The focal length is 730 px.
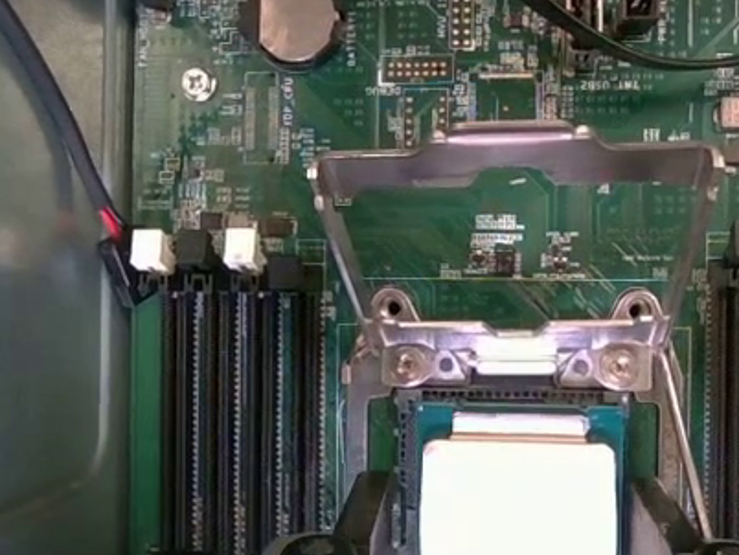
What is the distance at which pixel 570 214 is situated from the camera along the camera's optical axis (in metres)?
0.16

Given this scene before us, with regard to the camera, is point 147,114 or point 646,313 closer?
point 646,313

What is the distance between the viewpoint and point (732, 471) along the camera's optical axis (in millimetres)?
150

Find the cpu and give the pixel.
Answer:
(517,541)

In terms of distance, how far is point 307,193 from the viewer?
0.565ft

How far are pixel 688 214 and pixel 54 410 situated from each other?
143 millimetres

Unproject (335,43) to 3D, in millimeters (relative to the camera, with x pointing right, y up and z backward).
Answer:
(-7, 54, -169)

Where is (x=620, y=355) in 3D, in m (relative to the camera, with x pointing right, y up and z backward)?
(0.055, -0.017, -0.152)

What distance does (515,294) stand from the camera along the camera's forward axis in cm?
16.2

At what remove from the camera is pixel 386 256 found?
0.552ft

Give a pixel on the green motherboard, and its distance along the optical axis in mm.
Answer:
(471,67), 166 mm

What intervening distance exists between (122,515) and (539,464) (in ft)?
0.33

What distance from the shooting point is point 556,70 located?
162 mm

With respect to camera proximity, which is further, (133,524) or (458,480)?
(133,524)

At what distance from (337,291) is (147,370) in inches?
1.91

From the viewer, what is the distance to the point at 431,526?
0.16m

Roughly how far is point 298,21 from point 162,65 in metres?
0.04

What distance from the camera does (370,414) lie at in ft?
0.54

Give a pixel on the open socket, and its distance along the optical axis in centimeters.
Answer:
[499, 368], 15.6 centimeters

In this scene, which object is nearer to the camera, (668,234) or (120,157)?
(668,234)
